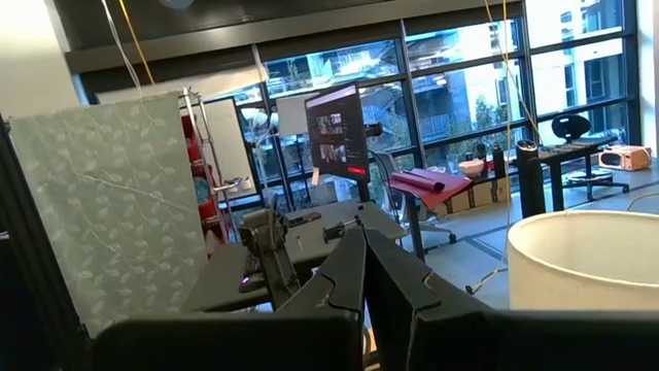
Which one is less deep in the scene, the spot at (10, 32) or the spot at (447, 294)? Return JSON.
=> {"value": "spot at (447, 294)"}
I need to know: is the spot at (35, 76) over 2 m from the camera? Return JSON.
=> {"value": true}
How far into the scene is the spot at (298, 135), counting from the camera in meters? Return JSON.
=> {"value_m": 3.57}
What distance separates the spot at (344, 19) from the camera in meters? Return JSON.
=> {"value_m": 3.52}
Quick one: depth of the spot at (127, 61) in meters? Return JSON.
=> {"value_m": 3.11}
the spot at (117, 27) further than 2 m from cam
Return JSON.
=> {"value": true}
